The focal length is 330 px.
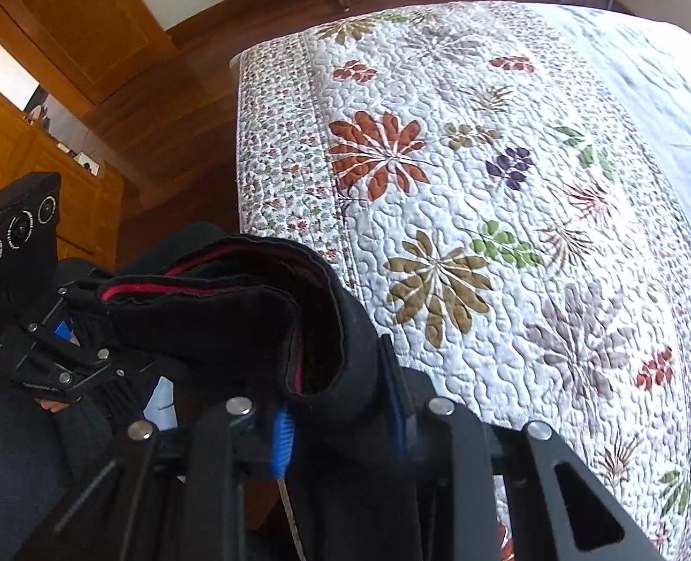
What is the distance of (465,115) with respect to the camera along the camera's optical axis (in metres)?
0.464

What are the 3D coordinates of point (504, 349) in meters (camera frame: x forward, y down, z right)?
(0.365, 0.087, 0.195)

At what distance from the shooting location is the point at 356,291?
428mm

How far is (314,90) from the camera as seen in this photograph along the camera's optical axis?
1.766 feet

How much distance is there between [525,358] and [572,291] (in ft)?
0.372

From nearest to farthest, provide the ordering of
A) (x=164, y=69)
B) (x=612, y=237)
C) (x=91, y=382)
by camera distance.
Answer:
1. (x=91, y=382)
2. (x=612, y=237)
3. (x=164, y=69)

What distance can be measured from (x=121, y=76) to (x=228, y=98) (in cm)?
118.6

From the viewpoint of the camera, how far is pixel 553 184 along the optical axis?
410mm

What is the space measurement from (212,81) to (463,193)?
1.660m

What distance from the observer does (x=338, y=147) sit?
0.485 m

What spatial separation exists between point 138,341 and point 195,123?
1.605m

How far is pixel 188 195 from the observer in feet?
4.067

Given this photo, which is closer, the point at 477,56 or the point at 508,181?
the point at 508,181

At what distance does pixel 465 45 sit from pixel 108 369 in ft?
2.461

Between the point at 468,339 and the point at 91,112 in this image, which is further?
the point at 91,112

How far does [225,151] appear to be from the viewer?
1.278m

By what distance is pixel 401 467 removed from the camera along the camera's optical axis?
69 mm

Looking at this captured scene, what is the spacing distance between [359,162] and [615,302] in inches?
17.20

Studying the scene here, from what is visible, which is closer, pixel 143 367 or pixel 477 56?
pixel 143 367

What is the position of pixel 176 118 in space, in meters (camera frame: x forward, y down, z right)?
(1.426, -0.851, -0.902)

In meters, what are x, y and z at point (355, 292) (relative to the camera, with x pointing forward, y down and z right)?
(0.428, 0.015, 0.013)

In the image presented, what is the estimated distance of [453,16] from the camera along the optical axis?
54.8 centimetres

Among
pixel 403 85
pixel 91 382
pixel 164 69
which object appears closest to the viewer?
pixel 91 382
